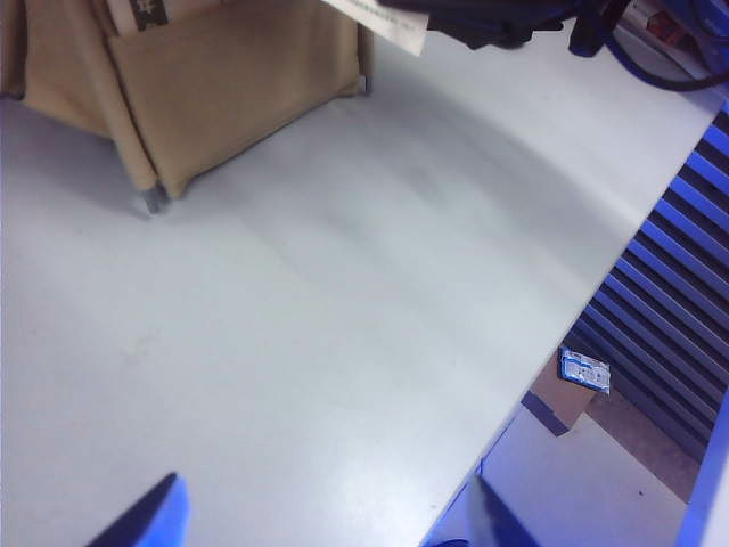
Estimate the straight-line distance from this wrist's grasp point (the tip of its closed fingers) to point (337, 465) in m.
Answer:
0.144

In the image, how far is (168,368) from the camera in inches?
9.13

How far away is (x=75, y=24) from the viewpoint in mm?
204

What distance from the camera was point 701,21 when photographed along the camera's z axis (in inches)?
19.37

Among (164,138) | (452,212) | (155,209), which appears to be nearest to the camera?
(164,138)

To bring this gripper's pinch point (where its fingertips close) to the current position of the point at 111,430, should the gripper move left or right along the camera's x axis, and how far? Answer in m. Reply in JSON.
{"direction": "left", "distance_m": 0.098}

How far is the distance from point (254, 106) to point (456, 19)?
0.119m

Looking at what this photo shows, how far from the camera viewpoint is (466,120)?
1.294 ft

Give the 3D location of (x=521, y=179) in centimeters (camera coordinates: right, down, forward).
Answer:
(10.6, -6.9, 37.5)

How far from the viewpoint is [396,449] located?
242 millimetres

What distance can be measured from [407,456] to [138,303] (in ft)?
0.475

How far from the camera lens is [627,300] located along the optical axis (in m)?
1.071

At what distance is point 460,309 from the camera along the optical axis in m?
0.296

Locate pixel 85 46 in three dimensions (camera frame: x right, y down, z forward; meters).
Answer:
(-0.116, -0.092, 0.209)

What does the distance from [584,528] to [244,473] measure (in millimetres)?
1018

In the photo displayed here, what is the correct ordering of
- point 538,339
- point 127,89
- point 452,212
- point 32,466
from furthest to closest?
point 452,212
point 538,339
point 127,89
point 32,466

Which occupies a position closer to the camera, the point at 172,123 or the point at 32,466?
the point at 32,466

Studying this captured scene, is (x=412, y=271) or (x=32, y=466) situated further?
(x=412, y=271)

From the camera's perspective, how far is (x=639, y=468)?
112.5 centimetres

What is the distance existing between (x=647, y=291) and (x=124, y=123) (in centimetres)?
103.4

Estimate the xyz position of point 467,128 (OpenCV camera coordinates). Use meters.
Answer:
(0.070, -0.110, 0.390)

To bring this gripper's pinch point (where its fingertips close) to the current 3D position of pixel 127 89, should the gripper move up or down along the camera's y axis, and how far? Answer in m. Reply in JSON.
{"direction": "up", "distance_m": 0.117}

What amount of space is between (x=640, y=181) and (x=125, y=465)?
0.404 meters

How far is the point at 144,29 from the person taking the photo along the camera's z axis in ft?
0.702

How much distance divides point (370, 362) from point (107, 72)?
175 mm

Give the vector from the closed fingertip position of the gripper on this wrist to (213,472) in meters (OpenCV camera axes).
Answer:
(-0.057, 0.044, 0.120)

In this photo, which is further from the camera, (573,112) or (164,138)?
(573,112)
